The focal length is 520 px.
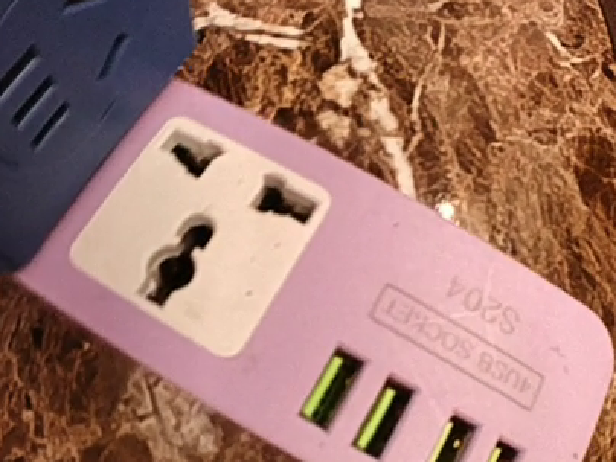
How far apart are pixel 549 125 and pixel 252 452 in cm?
12.1

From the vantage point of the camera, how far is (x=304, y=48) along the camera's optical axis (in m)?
0.143

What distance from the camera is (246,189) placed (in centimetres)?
10.0

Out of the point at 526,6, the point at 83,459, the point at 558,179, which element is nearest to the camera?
the point at 83,459

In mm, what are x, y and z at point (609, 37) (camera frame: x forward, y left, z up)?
(168, -115, 75)

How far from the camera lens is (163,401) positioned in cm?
10.1

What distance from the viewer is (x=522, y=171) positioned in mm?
135

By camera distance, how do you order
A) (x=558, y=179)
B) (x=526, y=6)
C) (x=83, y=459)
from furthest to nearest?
1. (x=526, y=6)
2. (x=558, y=179)
3. (x=83, y=459)

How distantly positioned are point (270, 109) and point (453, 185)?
0.165ft

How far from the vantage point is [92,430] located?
0.318 feet

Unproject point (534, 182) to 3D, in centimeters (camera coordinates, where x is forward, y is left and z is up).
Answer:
(13.4, -6.2, 1.4)

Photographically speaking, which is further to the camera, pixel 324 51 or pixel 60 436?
pixel 324 51

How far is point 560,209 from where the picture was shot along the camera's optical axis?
0.432ft

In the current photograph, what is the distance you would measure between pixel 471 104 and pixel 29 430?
0.140m

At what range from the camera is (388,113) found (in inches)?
5.37

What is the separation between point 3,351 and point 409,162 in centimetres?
10.7

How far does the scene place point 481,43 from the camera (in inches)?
6.02

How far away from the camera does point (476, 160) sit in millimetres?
134

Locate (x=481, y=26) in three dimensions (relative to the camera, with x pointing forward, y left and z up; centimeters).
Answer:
(15.6, -5.7, 6.7)

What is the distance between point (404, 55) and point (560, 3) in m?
0.078

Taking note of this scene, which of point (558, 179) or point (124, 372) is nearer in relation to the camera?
point (124, 372)

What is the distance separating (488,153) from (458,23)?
1.93 inches
